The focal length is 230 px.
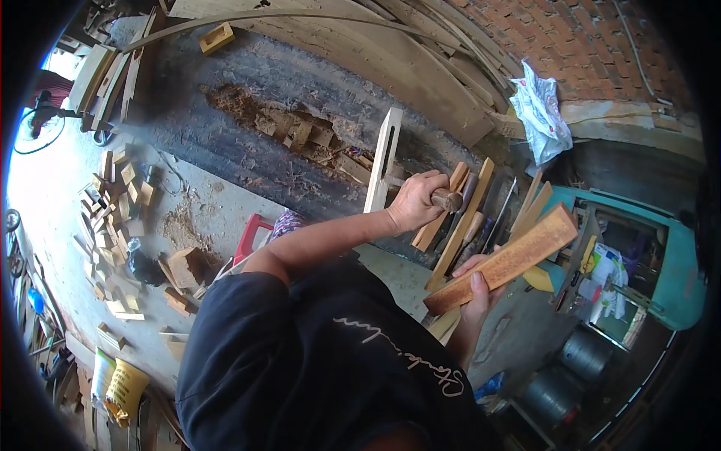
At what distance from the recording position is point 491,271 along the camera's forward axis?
0.276m

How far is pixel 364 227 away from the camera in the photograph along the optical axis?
1.134 feet

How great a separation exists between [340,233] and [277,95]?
402 mm

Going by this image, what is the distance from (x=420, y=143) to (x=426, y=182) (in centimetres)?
31.6

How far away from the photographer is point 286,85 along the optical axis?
1.554ft

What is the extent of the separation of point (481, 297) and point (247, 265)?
317 millimetres

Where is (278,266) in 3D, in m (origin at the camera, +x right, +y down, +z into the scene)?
(-0.106, 0.052, 0.285)

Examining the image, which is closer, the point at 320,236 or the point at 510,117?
the point at 320,236

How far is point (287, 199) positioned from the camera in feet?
1.770

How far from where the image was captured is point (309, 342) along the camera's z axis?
0.591ft

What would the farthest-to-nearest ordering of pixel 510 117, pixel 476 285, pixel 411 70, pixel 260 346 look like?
pixel 510 117, pixel 411 70, pixel 476 285, pixel 260 346

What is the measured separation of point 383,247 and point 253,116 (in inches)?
19.78

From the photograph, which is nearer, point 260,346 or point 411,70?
point 260,346

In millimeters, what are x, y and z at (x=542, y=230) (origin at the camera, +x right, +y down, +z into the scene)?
(209, 5, 205)

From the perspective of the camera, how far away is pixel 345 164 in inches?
47.22

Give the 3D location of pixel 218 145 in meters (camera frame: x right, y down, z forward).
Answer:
(-0.349, -0.198, 0.465)

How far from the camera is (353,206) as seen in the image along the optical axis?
0.588 meters

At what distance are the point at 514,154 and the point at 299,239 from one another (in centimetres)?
169.1

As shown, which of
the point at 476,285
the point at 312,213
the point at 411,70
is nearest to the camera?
the point at 476,285

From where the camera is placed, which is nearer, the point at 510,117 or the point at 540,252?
the point at 540,252

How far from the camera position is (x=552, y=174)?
5.143ft

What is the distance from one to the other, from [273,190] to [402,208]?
1.076 ft

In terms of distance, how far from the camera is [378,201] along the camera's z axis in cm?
54.6
